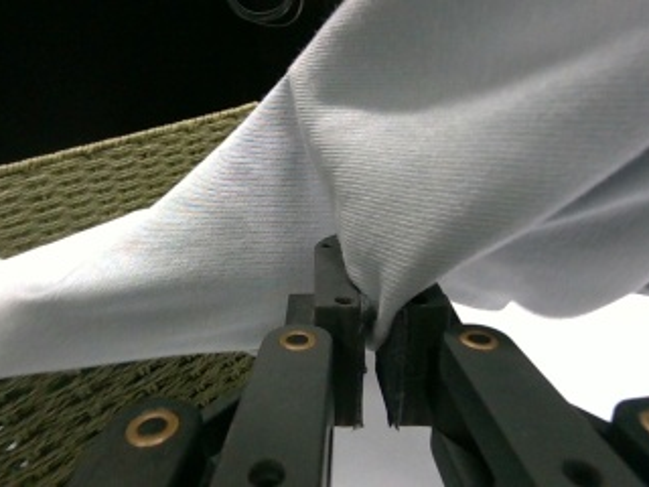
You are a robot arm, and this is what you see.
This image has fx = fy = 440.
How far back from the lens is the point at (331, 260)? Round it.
0.10 metres
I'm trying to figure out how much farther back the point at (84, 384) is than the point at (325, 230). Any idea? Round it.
0.09 metres
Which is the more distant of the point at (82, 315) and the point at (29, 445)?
the point at (29, 445)
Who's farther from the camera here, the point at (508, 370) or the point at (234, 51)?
the point at (234, 51)
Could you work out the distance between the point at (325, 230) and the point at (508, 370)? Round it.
0.06 metres
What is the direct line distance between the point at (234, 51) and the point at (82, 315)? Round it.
1.27 metres
